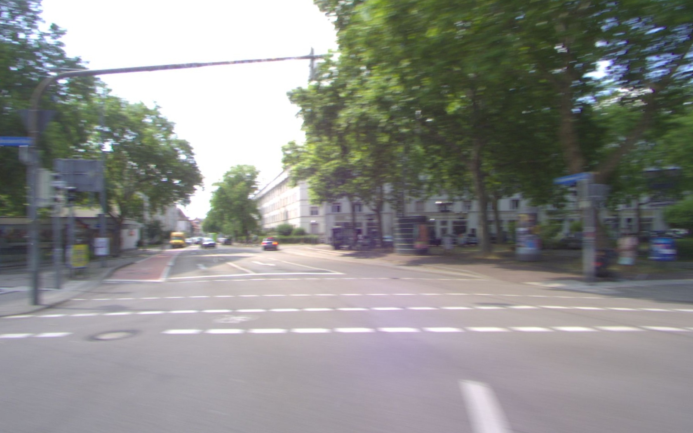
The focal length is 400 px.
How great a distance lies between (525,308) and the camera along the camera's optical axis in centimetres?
836

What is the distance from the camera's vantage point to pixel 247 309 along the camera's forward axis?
8.58m

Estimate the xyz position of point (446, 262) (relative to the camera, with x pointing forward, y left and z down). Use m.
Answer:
(22.59, -5.56, 2.49)

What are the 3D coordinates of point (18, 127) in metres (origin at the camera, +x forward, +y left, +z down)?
(23.16, 18.86, -4.90)

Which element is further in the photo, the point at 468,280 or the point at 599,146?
the point at 599,146

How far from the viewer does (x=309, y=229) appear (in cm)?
7539

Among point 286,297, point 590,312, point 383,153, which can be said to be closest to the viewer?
point 590,312

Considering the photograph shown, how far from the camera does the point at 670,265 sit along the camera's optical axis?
1529 cm

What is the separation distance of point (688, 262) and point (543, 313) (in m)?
15.3

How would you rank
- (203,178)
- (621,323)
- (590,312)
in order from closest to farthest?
(621,323) → (590,312) → (203,178)

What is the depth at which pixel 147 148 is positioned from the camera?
139ft

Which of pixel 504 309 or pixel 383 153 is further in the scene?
pixel 383 153

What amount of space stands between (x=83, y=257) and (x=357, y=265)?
13.5 meters

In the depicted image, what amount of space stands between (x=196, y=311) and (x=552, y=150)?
74.9 ft

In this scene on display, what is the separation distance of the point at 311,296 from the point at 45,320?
5.65 metres

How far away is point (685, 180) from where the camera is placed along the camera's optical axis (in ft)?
139

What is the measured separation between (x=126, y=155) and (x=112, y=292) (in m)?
36.8

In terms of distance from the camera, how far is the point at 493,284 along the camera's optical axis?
13.5m

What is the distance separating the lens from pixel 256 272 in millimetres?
17274

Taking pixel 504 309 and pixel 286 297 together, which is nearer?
pixel 504 309

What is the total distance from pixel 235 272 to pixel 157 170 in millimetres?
38111

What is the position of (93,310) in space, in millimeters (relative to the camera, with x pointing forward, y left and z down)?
(8850, 5642, 2024)

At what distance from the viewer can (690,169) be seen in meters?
38.9
